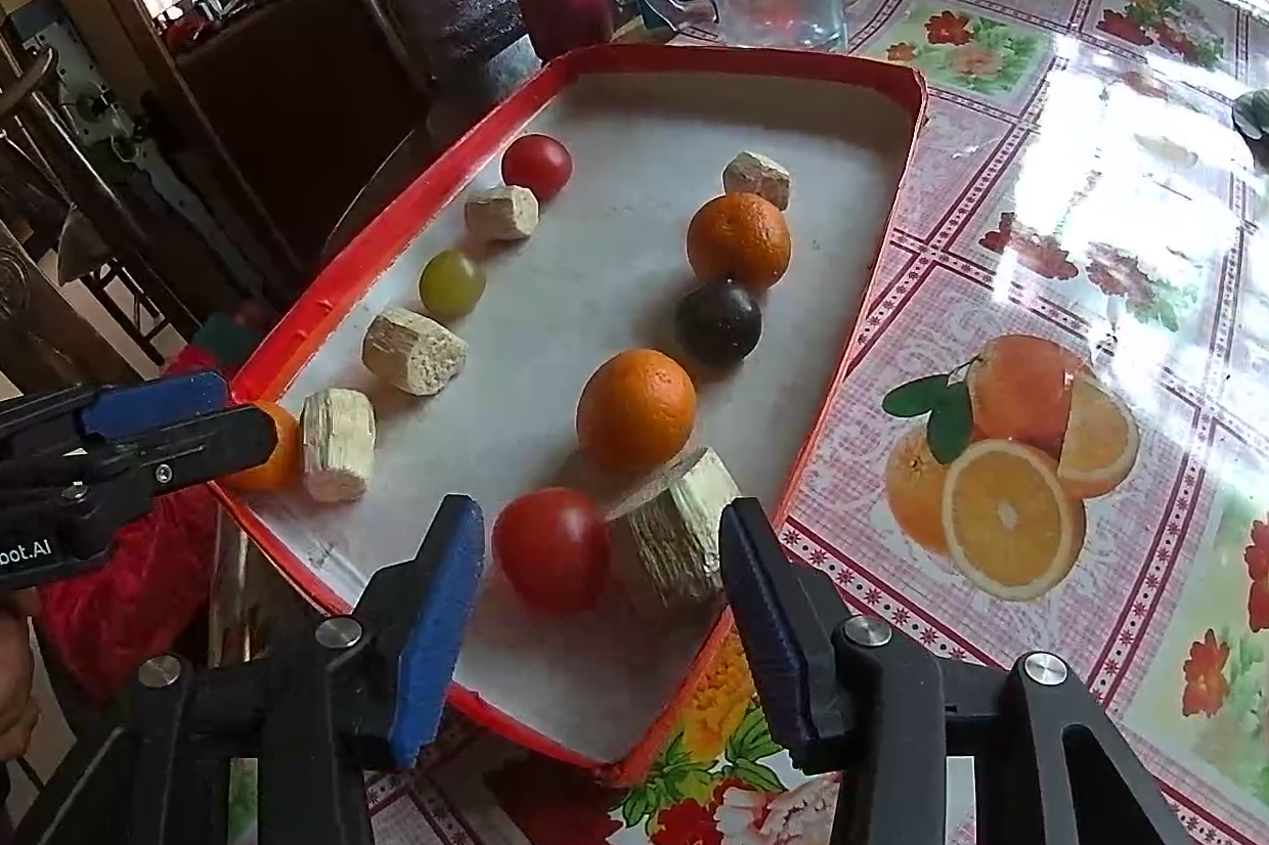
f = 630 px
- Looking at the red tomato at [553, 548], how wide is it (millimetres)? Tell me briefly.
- 29 millimetres or so.
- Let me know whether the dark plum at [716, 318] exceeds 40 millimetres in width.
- no
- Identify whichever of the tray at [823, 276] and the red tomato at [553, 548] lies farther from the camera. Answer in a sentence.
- I think the tray.
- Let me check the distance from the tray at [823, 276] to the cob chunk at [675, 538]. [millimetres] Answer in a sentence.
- The distance is about 123 millimetres.
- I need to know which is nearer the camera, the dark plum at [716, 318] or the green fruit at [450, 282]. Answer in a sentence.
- The dark plum is closer.
